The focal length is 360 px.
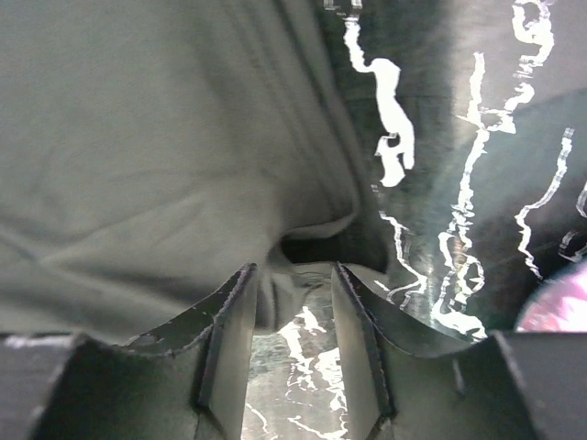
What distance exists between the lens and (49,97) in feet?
0.461

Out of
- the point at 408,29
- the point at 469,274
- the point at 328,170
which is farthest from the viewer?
the point at 469,274

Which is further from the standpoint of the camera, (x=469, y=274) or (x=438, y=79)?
(x=469, y=274)

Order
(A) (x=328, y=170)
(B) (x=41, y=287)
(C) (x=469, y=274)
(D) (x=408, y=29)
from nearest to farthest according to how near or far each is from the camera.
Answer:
(D) (x=408, y=29) < (A) (x=328, y=170) < (C) (x=469, y=274) < (B) (x=41, y=287)

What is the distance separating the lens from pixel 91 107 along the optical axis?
14.2 centimetres

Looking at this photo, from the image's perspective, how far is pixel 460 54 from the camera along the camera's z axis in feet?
0.399

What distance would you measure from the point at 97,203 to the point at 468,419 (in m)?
0.179

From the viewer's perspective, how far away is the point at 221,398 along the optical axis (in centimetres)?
7.9

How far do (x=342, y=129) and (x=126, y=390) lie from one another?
120mm

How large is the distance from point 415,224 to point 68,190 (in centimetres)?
16.4

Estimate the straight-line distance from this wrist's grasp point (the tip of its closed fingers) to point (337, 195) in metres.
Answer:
0.039

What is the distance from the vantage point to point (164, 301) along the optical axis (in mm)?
213

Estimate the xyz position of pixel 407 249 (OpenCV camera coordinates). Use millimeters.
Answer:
(54, 13, 177)

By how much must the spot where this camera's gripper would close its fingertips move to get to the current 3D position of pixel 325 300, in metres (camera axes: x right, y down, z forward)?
(0.018, 0.024, 0.054)

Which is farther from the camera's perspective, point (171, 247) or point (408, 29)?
point (171, 247)

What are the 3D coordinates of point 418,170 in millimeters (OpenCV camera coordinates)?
(51, -22, 149)

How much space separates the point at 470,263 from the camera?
179 mm

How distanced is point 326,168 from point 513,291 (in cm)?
12.4

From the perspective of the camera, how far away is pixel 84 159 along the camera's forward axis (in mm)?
157

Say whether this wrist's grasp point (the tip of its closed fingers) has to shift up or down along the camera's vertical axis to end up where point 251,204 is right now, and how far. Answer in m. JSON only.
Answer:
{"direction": "up", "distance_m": 0.028}

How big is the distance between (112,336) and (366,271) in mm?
175

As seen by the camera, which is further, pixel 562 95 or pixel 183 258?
pixel 183 258

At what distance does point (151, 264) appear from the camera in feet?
0.641

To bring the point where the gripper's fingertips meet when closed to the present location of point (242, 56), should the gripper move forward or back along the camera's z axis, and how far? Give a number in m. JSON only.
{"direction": "back", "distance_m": 0.023}

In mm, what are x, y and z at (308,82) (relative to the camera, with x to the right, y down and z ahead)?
(4, -52, 131)

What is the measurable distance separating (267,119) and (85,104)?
0.239 feet

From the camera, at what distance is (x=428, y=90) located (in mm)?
130
